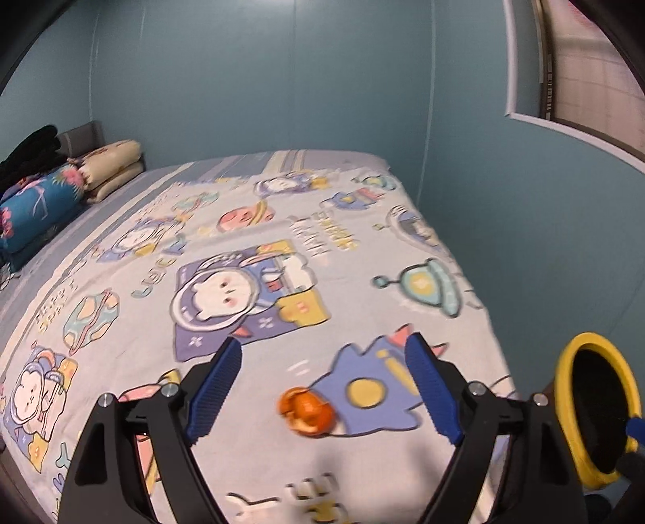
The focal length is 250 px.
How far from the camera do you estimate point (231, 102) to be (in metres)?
1.227

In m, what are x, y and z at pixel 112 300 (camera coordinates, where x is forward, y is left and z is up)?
(0.385, 0.450, -0.056)

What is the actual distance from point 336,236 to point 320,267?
0.114m

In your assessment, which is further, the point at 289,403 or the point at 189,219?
the point at 189,219

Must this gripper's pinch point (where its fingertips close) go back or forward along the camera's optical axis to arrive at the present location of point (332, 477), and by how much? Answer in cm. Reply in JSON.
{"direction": "forward", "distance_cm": 5.8}

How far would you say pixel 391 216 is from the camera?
0.642 m

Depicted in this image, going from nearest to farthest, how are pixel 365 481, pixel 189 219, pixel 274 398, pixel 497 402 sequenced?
pixel 497 402 < pixel 365 481 < pixel 274 398 < pixel 189 219

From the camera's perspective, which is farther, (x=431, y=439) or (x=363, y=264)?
(x=363, y=264)

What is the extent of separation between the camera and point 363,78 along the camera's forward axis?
3.720ft

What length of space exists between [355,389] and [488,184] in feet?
3.066

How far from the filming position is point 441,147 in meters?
1.164

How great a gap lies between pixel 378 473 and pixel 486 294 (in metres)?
0.868

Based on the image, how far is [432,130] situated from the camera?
1.249 m

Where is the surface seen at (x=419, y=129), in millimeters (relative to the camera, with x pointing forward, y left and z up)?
(1307, -621, 926)

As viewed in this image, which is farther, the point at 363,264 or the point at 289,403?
the point at 363,264

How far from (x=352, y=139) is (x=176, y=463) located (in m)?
1.634

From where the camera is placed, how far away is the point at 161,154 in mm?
1404

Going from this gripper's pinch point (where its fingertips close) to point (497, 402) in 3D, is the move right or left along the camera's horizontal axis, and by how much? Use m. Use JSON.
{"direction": "right", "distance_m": 0.061}

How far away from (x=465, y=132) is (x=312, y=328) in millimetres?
1147

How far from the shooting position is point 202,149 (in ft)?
4.655

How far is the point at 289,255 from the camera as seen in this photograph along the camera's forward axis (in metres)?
0.495

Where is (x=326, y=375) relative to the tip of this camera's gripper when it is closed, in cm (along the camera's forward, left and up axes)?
(16.5, -0.4, -9.3)

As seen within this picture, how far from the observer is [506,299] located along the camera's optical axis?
689mm

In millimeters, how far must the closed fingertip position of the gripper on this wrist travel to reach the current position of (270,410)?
184

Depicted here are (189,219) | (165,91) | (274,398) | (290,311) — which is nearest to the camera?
(274,398)

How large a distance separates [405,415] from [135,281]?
0.563m

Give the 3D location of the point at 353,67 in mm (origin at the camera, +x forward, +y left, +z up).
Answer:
(1092, -184, 1234)
